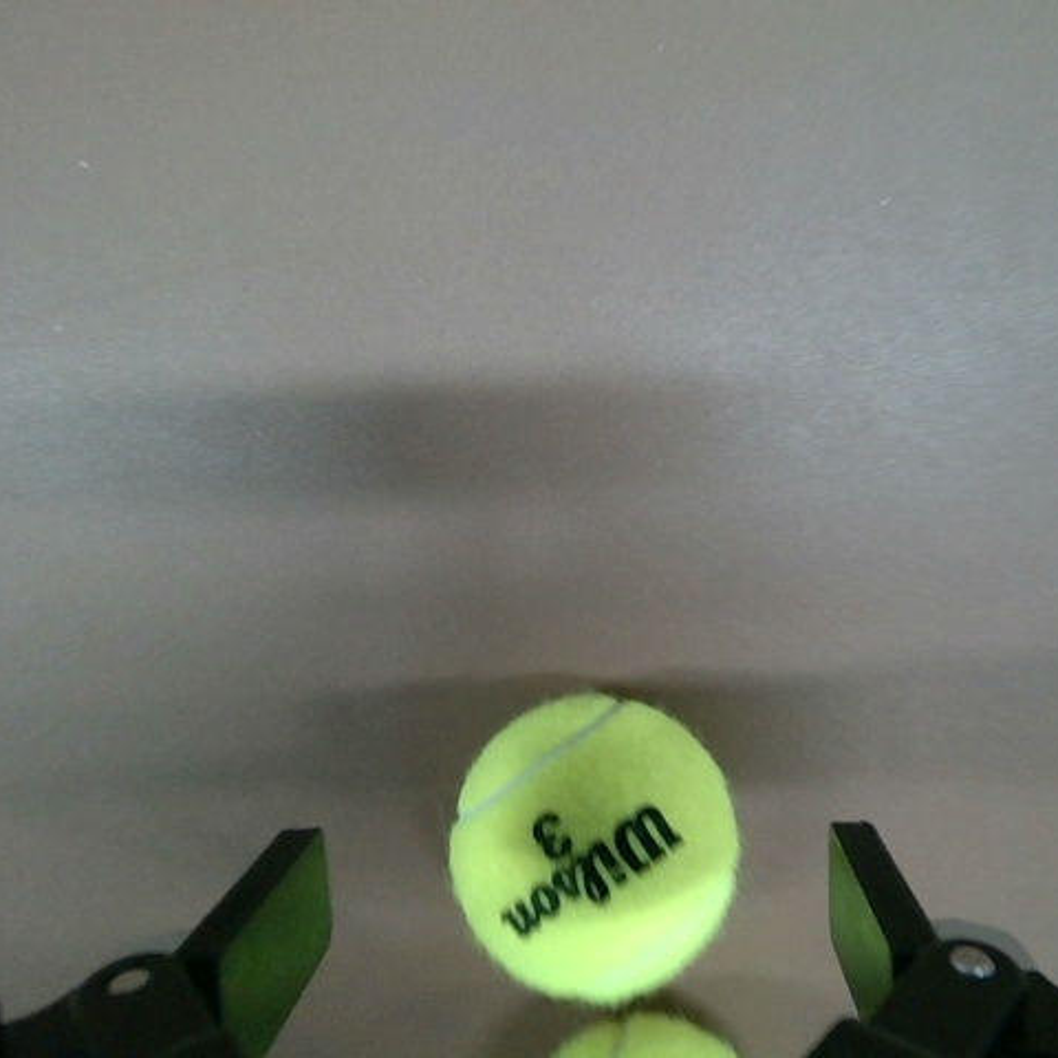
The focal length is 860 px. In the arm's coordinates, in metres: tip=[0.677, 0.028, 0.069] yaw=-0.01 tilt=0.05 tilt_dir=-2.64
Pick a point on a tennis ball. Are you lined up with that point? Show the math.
Tennis ball: pixel (594, 843)
Where the gripper would land: (592, 780)
Error right in the image ≈ 0.001 m
Error up in the image ≈ -0.011 m
Image right, in the arm's axes = (cos(yaw), sin(yaw)) = (cos(-0.01), sin(-0.01)) = (1.000, -0.010)
Image up, in the arm's axes = (-sin(yaw), cos(yaw)) = (0.010, 1.000)
Move = error right × image right + error up × image up = 0.001 × (1.000, -0.010) + (-0.011) × (0.010, 1.000) = (0.001, -0.011) m
Goal = tip + move = (0.677, 0.028) + (0.001, -0.011) = (0.678, 0.017) m
Distance to move = √(0.001² + (-0.011)²) = 0.011 m
Lined up (within 0.02 m)? 0.011 < 0.02, so yes
